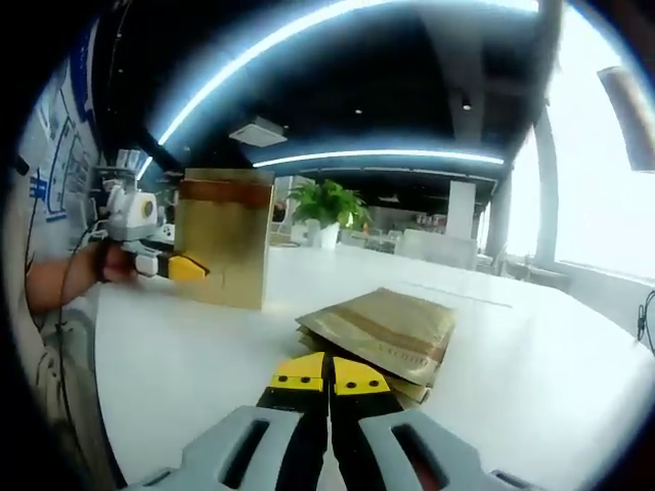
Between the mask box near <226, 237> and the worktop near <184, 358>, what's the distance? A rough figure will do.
15 centimeters or so.
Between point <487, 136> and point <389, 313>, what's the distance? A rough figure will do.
413 centimeters or so.
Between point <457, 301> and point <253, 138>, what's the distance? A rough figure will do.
446 centimeters or so.
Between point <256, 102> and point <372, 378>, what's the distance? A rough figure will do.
385 centimeters or so.
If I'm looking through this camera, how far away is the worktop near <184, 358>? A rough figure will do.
12 centimeters from the camera.
